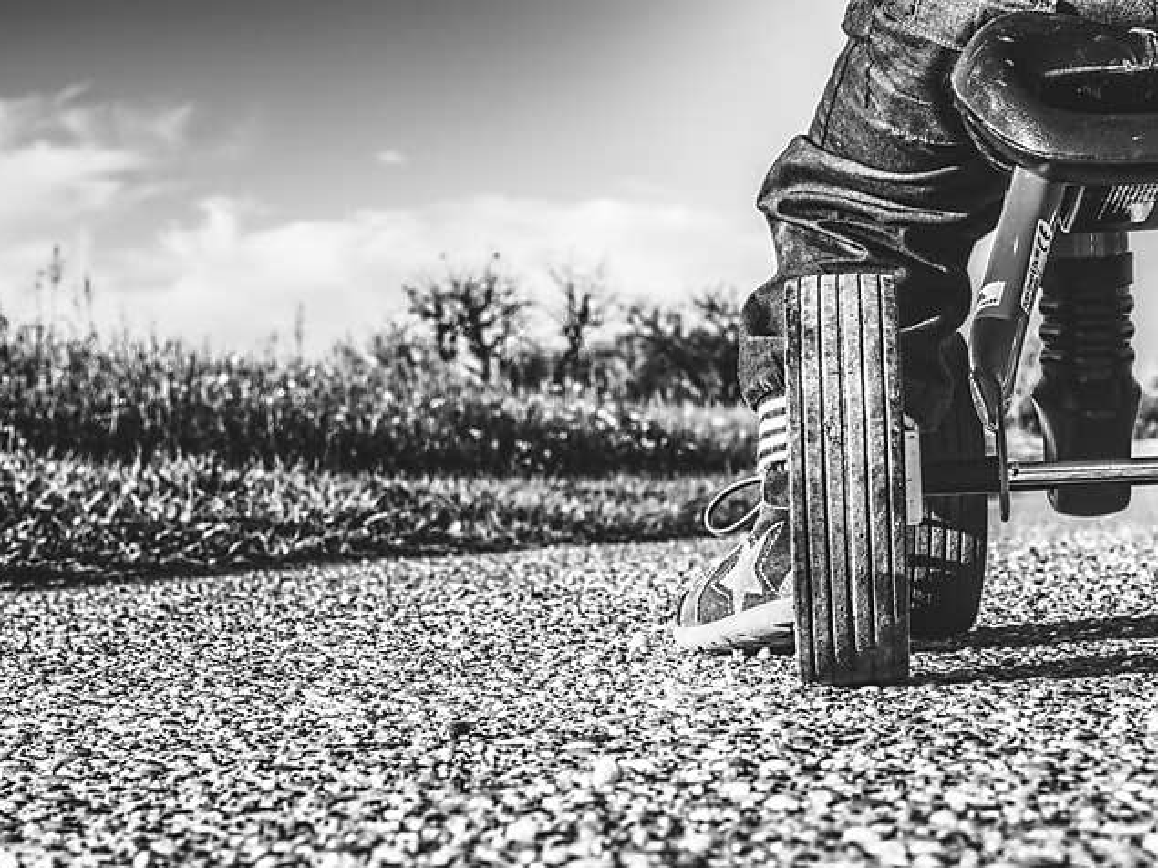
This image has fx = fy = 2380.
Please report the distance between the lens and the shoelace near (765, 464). 121.0 centimeters
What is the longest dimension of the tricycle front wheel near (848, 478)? 18.1 centimeters
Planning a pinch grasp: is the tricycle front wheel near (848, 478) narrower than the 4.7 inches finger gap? yes
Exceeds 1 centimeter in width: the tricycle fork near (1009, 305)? yes
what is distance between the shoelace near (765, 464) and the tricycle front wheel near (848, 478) 17.3 centimeters
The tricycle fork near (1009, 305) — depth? 113.5 centimeters
